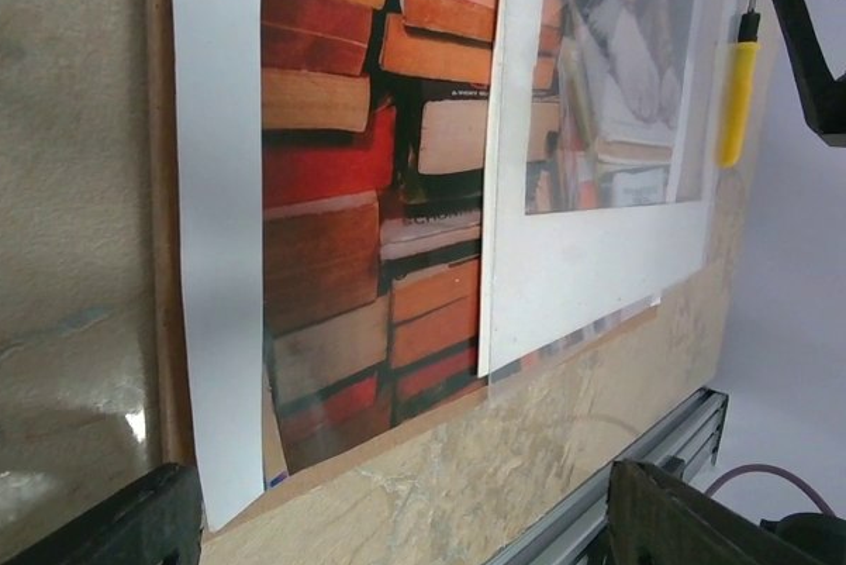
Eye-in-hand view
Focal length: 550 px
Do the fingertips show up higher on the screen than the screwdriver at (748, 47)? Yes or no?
No.
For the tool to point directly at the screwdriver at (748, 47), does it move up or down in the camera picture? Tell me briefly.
The gripper should go up.
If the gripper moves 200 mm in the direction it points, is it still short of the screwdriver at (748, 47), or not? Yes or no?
Yes.
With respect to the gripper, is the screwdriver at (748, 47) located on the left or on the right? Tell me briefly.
It's right for the screwdriver at (748, 47).
